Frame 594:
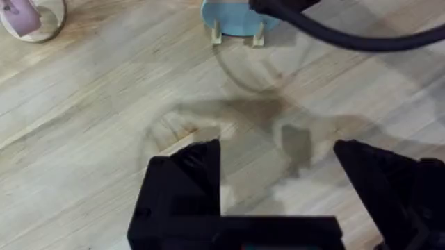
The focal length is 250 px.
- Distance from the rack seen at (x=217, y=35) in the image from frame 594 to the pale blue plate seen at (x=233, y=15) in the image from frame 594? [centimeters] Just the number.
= 3.8
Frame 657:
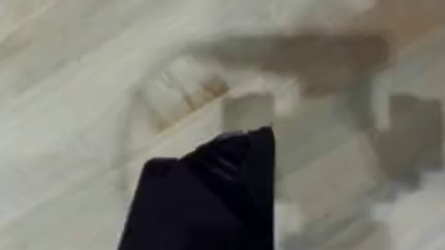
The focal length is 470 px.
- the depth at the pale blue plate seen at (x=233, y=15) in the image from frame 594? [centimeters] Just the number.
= 37.6
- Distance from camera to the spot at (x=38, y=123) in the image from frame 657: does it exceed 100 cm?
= No.
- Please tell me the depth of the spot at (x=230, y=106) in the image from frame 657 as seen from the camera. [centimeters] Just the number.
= 41.1
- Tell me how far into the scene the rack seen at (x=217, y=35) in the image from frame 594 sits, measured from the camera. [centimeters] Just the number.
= 39.9
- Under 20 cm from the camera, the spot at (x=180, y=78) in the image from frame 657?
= No.
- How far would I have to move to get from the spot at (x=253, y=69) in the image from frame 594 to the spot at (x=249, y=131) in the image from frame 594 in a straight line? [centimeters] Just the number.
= 10.1
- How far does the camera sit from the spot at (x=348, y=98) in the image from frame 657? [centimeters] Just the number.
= 40.1
